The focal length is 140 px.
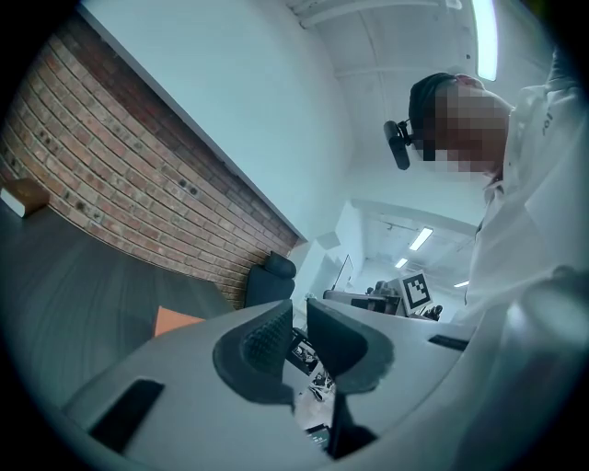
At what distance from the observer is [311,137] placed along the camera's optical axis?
3.336 ft

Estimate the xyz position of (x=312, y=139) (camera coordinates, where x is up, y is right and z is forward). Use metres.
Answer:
(0.789, 0.147, 1.036)

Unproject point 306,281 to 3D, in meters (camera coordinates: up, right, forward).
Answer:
(-0.551, 0.124, 1.502)

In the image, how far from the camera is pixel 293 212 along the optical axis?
1101mm

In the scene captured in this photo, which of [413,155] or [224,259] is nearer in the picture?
[224,259]

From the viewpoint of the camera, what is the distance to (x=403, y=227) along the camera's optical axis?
2.895m

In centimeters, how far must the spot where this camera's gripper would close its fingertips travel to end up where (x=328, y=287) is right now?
255.1

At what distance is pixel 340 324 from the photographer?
7.1 cm

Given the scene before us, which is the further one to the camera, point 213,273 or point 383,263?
point 383,263

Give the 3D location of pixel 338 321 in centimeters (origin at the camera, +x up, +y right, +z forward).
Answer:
(-5.3, 2.6, 7.3)

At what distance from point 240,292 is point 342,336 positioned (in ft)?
3.799

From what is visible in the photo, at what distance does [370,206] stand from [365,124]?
1134mm

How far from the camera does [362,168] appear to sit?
1652mm

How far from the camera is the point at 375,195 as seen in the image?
1.419 meters

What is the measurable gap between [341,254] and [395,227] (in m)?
1.816

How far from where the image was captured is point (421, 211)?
111.4 centimetres

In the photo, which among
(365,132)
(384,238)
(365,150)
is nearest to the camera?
(365,132)

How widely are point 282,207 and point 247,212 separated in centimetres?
24.9

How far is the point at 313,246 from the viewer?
4.657 ft

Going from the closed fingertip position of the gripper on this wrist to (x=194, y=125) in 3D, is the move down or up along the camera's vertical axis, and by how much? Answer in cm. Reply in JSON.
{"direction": "up", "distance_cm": 52.5}

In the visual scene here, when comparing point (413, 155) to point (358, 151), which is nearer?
point (413, 155)

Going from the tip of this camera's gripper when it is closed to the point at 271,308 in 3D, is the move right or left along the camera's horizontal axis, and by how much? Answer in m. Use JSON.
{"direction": "left", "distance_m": 0.025}

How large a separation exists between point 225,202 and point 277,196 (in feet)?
1.124

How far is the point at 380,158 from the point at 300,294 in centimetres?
202.6

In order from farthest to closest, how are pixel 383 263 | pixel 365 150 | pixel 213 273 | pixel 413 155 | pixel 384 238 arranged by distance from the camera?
pixel 383 263, pixel 384 238, pixel 365 150, pixel 413 155, pixel 213 273

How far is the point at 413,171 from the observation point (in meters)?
1.277

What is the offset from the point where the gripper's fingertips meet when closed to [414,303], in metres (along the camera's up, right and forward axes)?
(-0.060, 0.184, 0.058)
